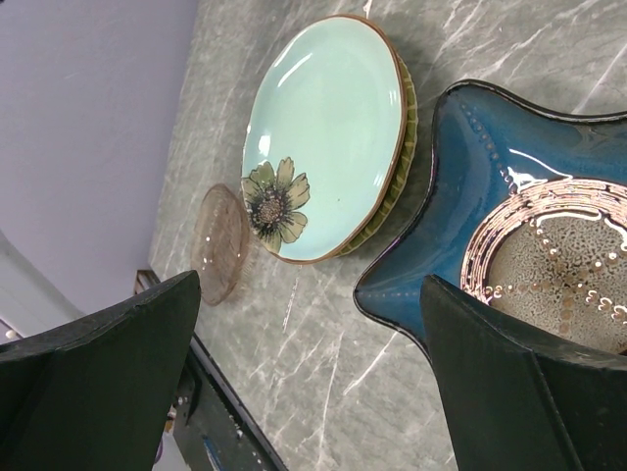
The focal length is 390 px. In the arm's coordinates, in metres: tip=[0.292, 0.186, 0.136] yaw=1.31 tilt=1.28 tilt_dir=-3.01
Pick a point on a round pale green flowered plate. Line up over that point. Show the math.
Round pale green flowered plate: at (323, 147)
Where the gripper would land: (484, 293)
Error right in the picture ≈ -0.113 m
Error up in the picture ≈ 0.124 m
Picture right, in the arm's axes = (cos(yaw), sin(yaw)) = (cos(1.31), sin(1.31)) = (0.258, 0.966)
Picture up, in the arm's axes = (-sin(yaw), cos(yaw)) = (-0.966, 0.258)
Move = error right × picture right + error up × picture up = -0.113 × (0.258, 0.966) + 0.124 × (-0.966, 0.258) = (-0.149, -0.077) m
Goal = tip + move = (0.292, 0.186) + (-0.149, -0.077) = (0.143, 0.109) m
Distance to move = √((-0.149)² + (-0.077)²) = 0.168 m
Lined up to begin with (within 0.02 m)? 0.168 ≥ 0.02, so no
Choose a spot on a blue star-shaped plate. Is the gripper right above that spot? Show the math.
Blue star-shaped plate: at (500, 144)
Where the gripper would land: (484, 293)
Error right in the picture ≈ 0.030 m
Error up in the picture ≈ 0.076 m
Picture right, in the arm's axes = (cos(yaw), sin(yaw)) = (cos(1.31), sin(1.31)) = (0.258, 0.966)
Picture up, in the arm's axes = (-sin(yaw), cos(yaw)) = (-0.966, 0.258)
Move = error right × picture right + error up × picture up = 0.030 × (0.258, 0.966) + 0.076 × (-0.966, 0.258) = (-0.066, 0.049) m
Goal = tip + move = (0.292, 0.186) + (-0.066, 0.049) = (0.226, 0.235) m
Distance to move = √((-0.066)² + 0.049²) = 0.082 m
Lined up (within 0.02 m)? 0.082 ≥ 0.02, so no
